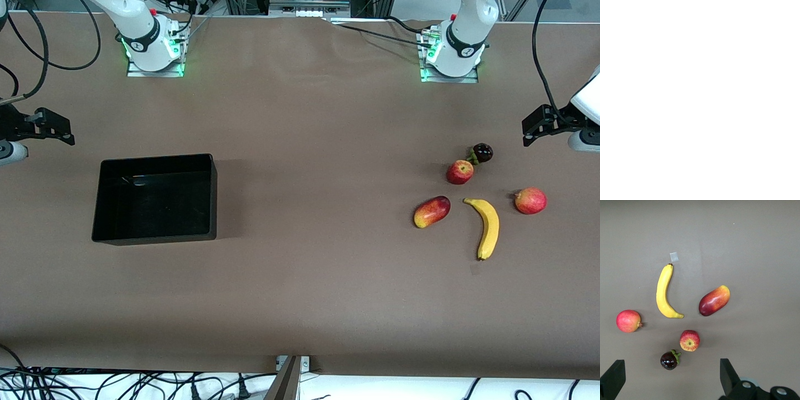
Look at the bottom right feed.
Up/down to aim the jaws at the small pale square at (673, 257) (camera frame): up
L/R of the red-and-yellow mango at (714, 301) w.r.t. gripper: right
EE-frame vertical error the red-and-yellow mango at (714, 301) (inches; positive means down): -1.4
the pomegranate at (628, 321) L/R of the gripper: left
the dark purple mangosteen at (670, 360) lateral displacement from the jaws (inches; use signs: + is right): -1.4
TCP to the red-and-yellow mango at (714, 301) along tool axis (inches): 13.7
